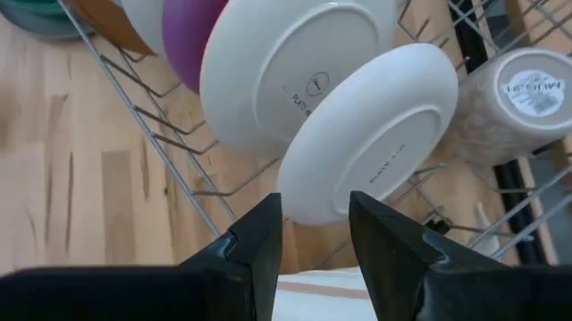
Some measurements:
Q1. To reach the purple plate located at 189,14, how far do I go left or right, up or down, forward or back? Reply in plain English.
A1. 86 mm to the left, 83 mm up and 155 mm forward.

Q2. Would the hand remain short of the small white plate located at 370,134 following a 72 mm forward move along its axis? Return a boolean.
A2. true

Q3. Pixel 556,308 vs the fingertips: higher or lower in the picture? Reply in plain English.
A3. Pixel 556,308 is lower in the picture.

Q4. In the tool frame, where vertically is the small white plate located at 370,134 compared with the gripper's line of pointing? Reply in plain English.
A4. Estimate: 1 mm up.

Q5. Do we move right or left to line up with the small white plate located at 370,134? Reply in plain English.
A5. I'd say right.

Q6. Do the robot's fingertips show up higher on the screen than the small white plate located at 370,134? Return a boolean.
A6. False.

